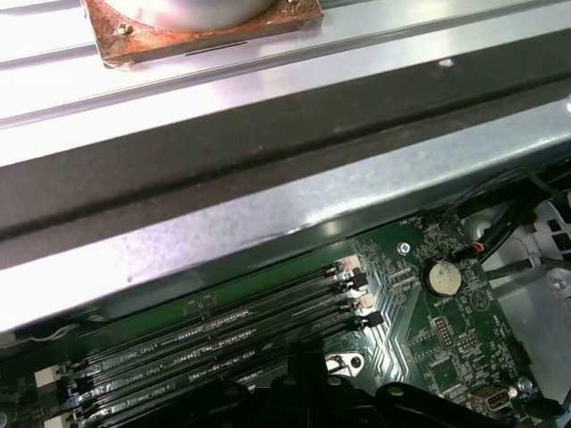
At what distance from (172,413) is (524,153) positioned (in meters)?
0.09

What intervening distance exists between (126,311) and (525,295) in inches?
9.60

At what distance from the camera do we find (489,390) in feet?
0.62

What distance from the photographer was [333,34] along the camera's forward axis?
0.26 meters

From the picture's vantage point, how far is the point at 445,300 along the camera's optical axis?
20.6cm

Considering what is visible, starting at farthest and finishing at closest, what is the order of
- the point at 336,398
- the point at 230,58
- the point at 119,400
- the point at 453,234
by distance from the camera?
the point at 230,58 → the point at 453,234 → the point at 119,400 → the point at 336,398

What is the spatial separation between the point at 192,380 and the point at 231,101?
167mm

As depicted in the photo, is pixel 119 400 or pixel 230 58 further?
pixel 230 58

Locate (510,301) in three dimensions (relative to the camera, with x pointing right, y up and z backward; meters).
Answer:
(0.147, -0.054, -0.228)

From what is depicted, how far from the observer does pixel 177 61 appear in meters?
0.24

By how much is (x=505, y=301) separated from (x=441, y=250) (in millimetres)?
61

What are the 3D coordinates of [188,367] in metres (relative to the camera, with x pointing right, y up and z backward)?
(-0.048, -0.074, -0.175)

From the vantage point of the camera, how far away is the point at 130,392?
0.17m

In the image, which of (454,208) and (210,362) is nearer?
(210,362)

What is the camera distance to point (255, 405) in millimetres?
96

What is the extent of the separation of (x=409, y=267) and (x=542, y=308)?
101mm

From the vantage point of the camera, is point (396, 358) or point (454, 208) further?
point (454, 208)

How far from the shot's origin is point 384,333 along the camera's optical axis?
7.70 inches

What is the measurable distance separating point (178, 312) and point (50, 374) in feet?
0.19

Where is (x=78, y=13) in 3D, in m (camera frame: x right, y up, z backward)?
(-0.141, 0.140, -0.239)

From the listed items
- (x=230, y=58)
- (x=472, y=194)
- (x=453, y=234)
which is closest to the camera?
(x=472, y=194)

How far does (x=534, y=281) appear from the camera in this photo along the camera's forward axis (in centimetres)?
23.3

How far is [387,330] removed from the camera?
19.6 centimetres
